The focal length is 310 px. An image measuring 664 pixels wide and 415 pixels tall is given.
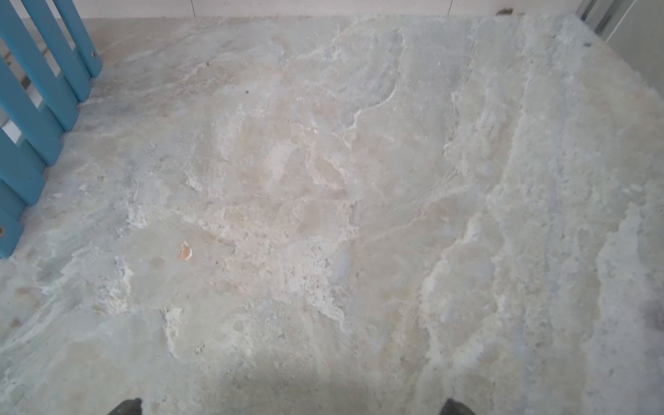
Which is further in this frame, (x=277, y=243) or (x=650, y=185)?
(x=650, y=185)

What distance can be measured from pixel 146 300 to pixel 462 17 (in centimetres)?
40.2

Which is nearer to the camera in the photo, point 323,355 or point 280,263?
point 323,355

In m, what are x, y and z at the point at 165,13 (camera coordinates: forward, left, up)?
(0.386, 0.214, 0.228)

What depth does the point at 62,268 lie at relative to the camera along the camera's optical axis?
0.505ft

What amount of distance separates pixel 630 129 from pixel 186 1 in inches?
17.74

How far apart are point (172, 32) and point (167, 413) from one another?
1.190 ft

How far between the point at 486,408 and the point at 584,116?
23.0 centimetres

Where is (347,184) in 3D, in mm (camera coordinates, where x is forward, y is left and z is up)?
(208, -9, 13)

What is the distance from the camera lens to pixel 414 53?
0.321 m

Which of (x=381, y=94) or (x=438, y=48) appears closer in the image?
(x=381, y=94)

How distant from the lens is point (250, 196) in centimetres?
19.6

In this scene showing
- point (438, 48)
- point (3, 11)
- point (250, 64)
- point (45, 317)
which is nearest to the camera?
point (45, 317)

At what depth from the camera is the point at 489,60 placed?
0.317 m

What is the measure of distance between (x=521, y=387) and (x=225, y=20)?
0.406 metres

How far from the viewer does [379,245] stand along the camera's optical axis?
0.588ft

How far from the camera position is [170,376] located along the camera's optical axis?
0.410 ft

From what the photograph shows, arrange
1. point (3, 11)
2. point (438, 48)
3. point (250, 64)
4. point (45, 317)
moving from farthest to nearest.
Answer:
point (438, 48) → point (250, 64) → point (3, 11) → point (45, 317)

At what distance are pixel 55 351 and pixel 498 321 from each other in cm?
21.6

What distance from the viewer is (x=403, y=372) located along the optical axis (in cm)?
13.7

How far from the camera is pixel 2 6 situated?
0.599 ft

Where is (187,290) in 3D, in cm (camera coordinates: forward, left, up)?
(15.2, 7.8, -4.2)

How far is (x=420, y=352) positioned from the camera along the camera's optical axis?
0.470 feet
